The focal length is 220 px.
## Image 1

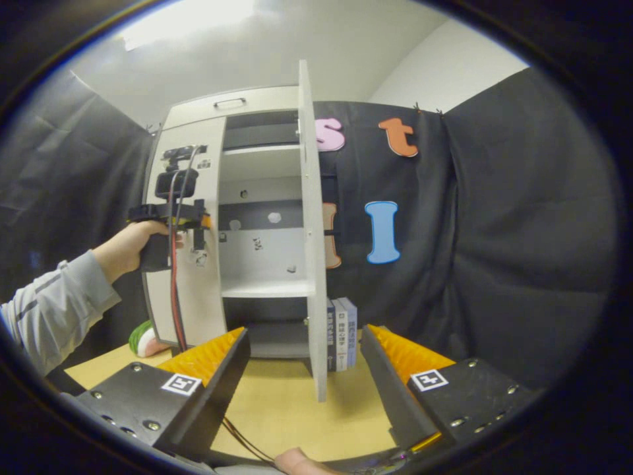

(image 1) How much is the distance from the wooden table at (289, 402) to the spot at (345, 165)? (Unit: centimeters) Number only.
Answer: 97.1
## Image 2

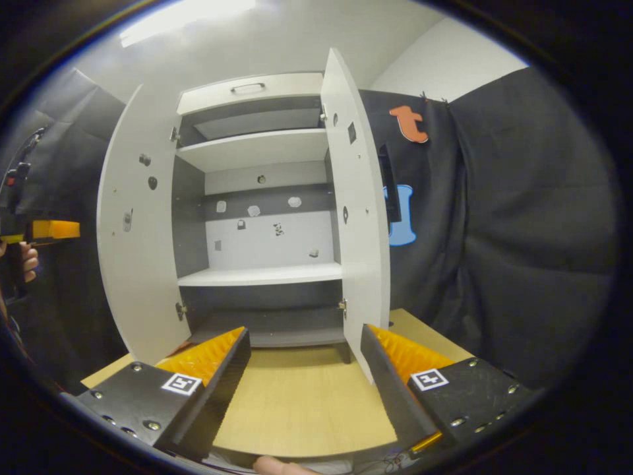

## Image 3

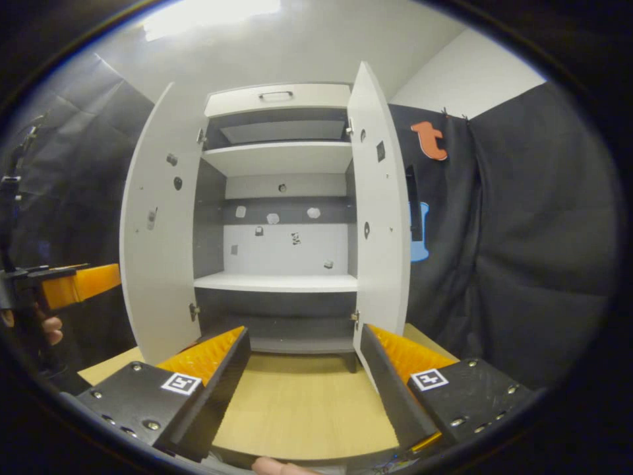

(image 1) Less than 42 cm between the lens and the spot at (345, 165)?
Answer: No
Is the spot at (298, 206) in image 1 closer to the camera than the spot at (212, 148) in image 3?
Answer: No
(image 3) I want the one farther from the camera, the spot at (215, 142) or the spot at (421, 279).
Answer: spot at (421, 279)
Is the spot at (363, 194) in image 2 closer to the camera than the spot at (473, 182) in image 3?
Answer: Yes
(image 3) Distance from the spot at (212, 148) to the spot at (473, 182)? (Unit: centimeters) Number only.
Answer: 117.4
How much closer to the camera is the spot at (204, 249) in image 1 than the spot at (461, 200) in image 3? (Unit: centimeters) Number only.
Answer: 39.1
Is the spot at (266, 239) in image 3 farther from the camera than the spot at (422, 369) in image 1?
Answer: Yes
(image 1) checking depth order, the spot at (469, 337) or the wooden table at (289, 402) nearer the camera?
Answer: wooden table at (289, 402)
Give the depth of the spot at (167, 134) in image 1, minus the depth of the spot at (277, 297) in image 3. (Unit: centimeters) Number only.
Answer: -36.9
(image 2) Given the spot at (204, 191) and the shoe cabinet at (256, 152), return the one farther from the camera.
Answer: spot at (204, 191)
